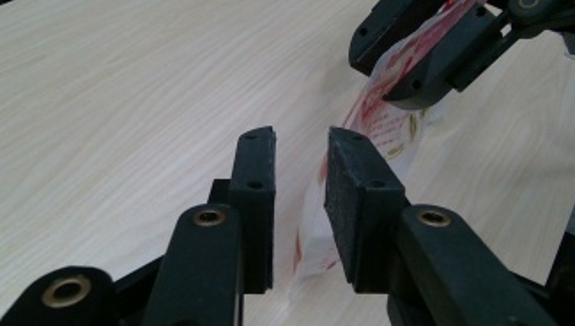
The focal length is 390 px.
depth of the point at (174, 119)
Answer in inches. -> It's roughly 14 in from the lens.
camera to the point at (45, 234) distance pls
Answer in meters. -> The depth is 0.27 m.
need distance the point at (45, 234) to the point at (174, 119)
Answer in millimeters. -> Straight line: 141 mm.
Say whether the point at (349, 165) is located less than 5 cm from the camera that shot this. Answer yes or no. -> No
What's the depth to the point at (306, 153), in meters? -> Depth: 0.34 m.
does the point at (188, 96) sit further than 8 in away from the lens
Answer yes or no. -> Yes
